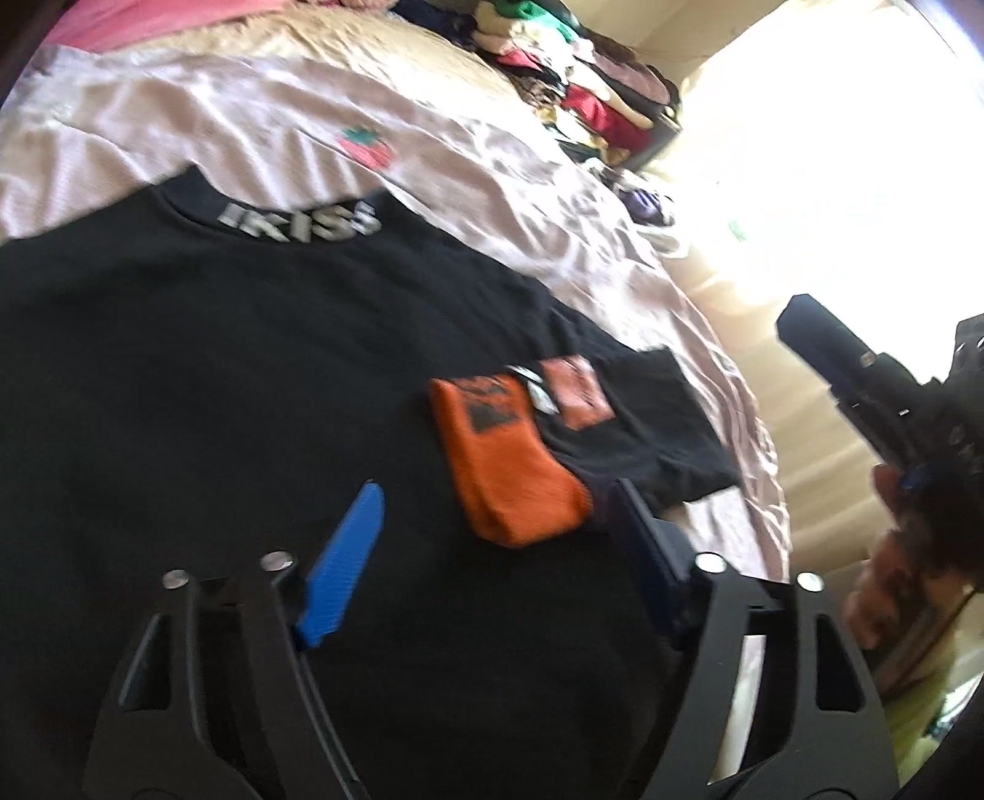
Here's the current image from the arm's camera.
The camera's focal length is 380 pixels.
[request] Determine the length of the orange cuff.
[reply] 3.4 inches
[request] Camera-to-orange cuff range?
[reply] 6.9 inches
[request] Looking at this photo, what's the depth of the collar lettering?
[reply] 6.9 inches
